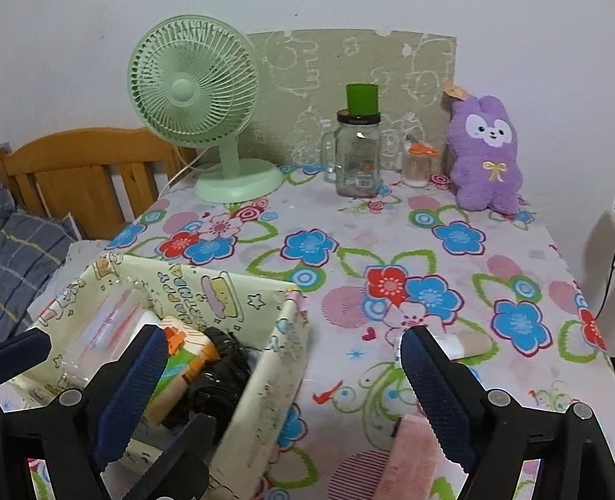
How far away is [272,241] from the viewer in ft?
1.48

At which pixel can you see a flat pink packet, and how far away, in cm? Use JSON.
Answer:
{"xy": [404, 479], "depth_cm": 18.9}

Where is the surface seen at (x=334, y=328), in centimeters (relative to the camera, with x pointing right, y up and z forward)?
(2.7, -7.9, 32.3)

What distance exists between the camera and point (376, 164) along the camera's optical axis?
1.690 feet

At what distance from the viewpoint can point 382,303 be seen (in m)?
0.35

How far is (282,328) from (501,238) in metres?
0.39

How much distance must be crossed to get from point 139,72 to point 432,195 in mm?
525

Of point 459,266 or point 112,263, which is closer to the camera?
point 112,263

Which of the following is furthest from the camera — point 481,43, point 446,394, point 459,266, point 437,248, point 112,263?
point 481,43

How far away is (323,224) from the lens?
0.48 m

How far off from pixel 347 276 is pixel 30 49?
3.603ft

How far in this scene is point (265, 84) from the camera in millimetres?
601

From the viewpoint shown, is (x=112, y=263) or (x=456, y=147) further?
(x=456, y=147)

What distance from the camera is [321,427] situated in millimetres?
237

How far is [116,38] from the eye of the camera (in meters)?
0.56

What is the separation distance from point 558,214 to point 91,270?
86.7 cm

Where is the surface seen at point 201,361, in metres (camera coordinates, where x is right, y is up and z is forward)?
(-0.070, -0.075, 0.204)

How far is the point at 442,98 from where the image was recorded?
545 millimetres
